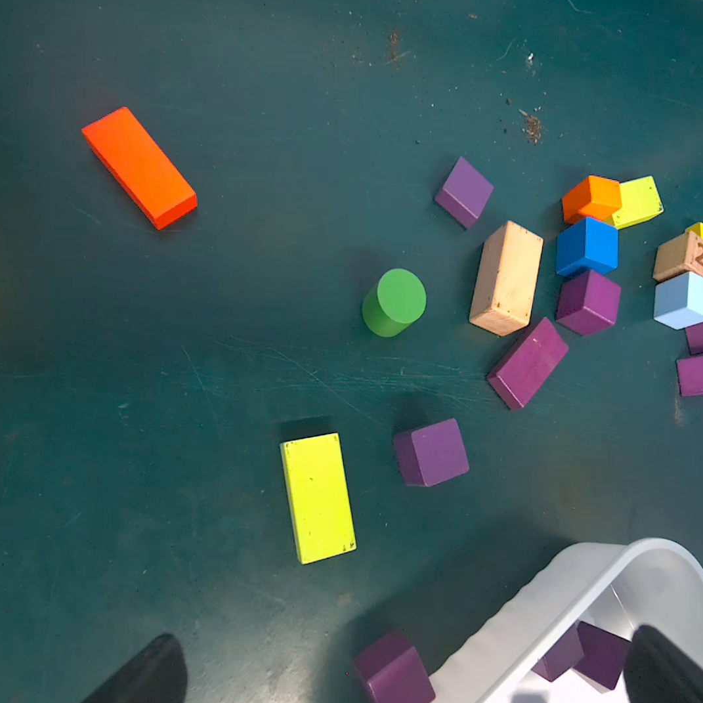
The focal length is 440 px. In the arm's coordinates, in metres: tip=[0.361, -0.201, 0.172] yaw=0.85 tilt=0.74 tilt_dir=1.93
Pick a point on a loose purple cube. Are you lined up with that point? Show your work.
Loose purple cube: pixel (430, 451)
Going straight down, the gripper lands at: (292, 538)
Offset right in the image ≈ 0.069 m
Offset up in the image ≈ 0.041 m
Image right, in the arm's axes = (cos(yaw), sin(yaw)) = (cos(0.85), sin(0.85)) = (0.660, 0.751)
Image up, in the arm's axes = (-sin(yaw), cos(yaw)) = (-0.751, 0.660)
Move = offset right · image right + offset up · image up = 0.069 · (0.660, 0.751) + 0.041 · (-0.751, 0.660) = (0.015, 0.079) m
Target = tip + move = (0.361, -0.201) + (0.015, 0.079) = (0.376, -0.122) m
Length of the move = √(0.015² + 0.079²) = 0.080 m
Lined up (within 0.02 m)? 0.080 ≥ 0.02, so no
